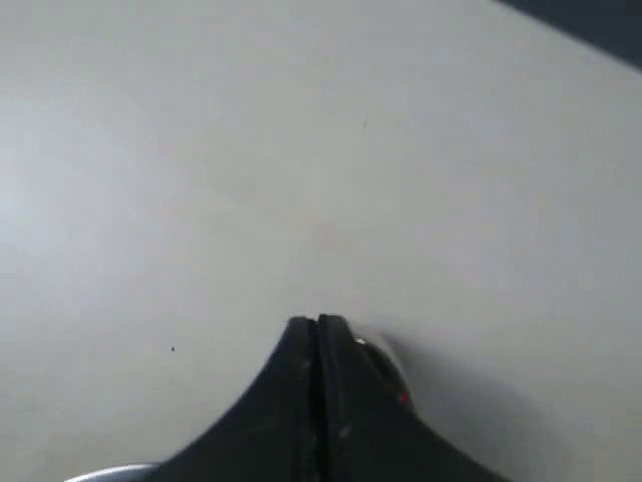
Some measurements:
Query: Need depth of point (x=73, y=276) from the camera. Roughly is fine.
Result: 289mm
Query: Depth estimate for point (x=21, y=382), please. Roughly is fine.
Result: 279mm
Query: does point (x=178, y=296) exceed 700mm in distance from the camera
Result: no
Query: Could you check if point (x=269, y=311) is closer to the camera than 700mm?
Result: yes
Query: Would point (x=237, y=237) be more than 100mm from the camera in this shot?
Result: yes
Query: Can you tell how far point (x=184, y=122) is from the camera? Roughly is fine.
Result: 301mm
Query: i need the depth for point (x=54, y=287)
Roughly is fine.
Result: 288mm
